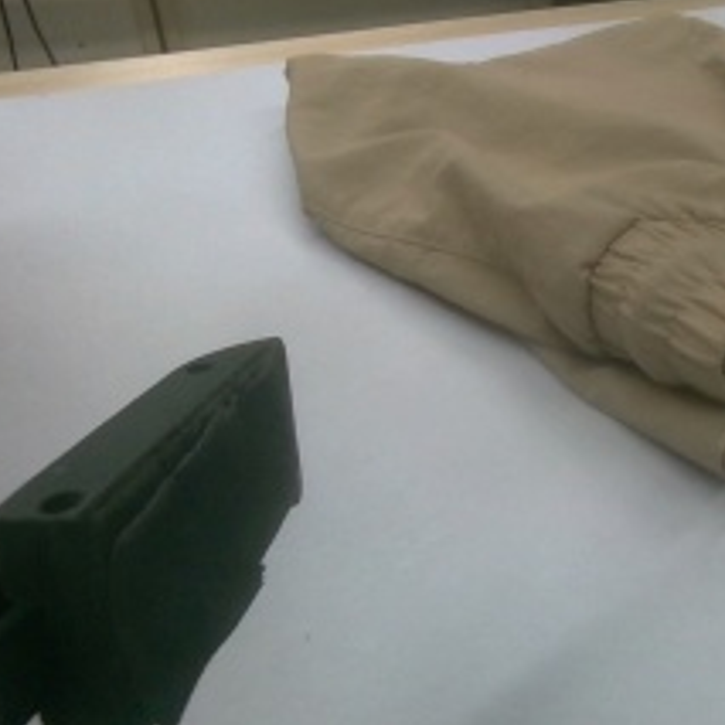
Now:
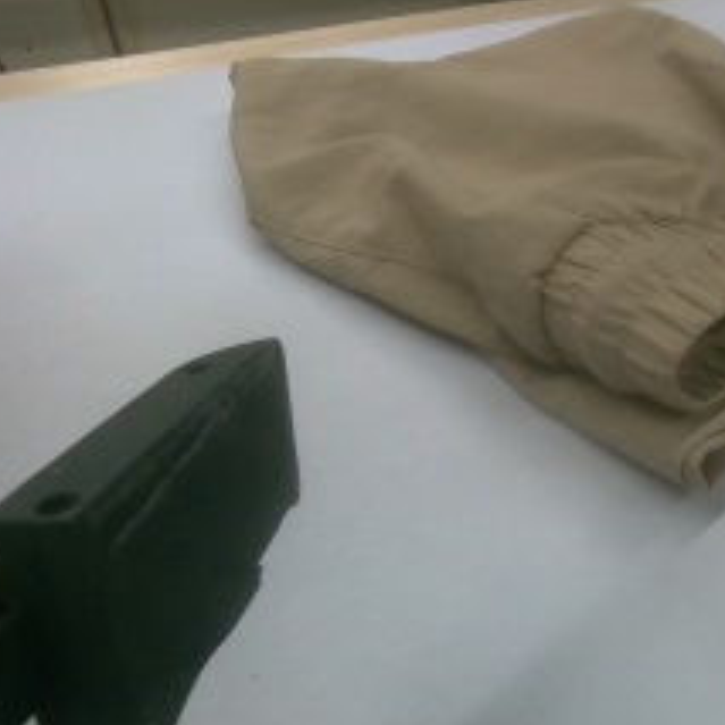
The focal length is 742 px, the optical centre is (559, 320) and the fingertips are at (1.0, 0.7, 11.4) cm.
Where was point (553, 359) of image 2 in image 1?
[597, 350]
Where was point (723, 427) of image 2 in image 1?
out of view
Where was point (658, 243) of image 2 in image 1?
[704, 239]
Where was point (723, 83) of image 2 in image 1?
out of view
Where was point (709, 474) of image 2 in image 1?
out of view
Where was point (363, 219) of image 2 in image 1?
[413, 210]
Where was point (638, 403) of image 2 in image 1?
[681, 394]
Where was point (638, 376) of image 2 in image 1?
[683, 366]
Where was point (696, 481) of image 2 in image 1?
out of view
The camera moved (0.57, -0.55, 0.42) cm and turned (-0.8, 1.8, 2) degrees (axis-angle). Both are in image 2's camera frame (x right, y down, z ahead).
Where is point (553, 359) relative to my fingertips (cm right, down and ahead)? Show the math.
Same point in image 1: (597, 350)
Lens distortion: small
Without the rotation = (597, 350) rotated by (0.8, -1.8, -2) degrees = (574, 339)
Shift in x = 574 - 553 = 21 px
Pixels from centre = 574 - 559 = 15 px
Depth = (focal length * move right - pixels from centre * move ahead) / shift = (742 * 0.57 - 15 * 0.42) / 21 = (422.94 - 6.3) / 21 = 416.64 / 21 = 19.8 cm
Right of the camera = (x - centre x) * depth / focal length = (553 - 559) * 19.8 / 742 = -0.2 cm
Down from the camera = (y - centre y) * depth / focal length = (359 - 320) * 19.8 / 742 = 1.0 cm
Offset = (right, down, depth) - fingertips = (-0.2, 1.0, 19.8) - (1.0, 0.7, 11.4) = (-1.2, 0.3, 8.4) cm
Is that point where the fingertips would close? no
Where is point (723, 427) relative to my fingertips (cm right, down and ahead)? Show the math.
Same point in image 1: out of view, so can't triangulate
Depth by eye ≈ 17.7 cm
Right of the camera = (x - centre x) * depth / focal length = (723 - 559) * 17.7 / 742 = 3.9 cm
Down from the camera = (y - centre y) * depth / focal length = (427 - 320) * 17.7 / 742 = 2.6 cm
Offset = (right, down, depth) - fingertips = (3.9, 2.6, 17.7) - (1.0, 0.7, 11.4) = (2.9, 1.9, 6.3) cm
Is that point where the fingertips would close? no
